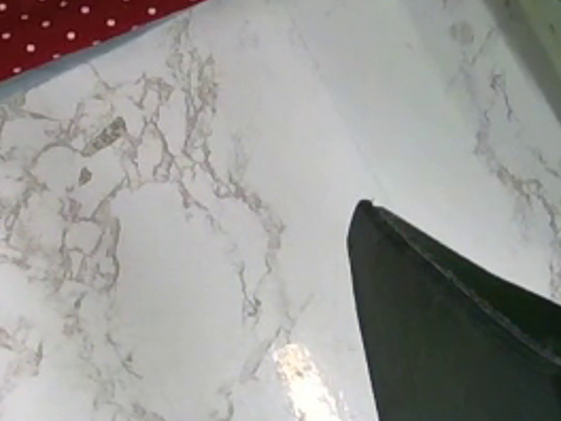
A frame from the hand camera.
Give me the depth of point 528,264. Tell me briefly. -> The depth is 42.7cm.
Give me the depth of point 173,262. Tell me briefly. -> The depth is 38.5cm.
Give me the depth of point 438,228. Tell me briefly. -> The depth is 42.0cm.
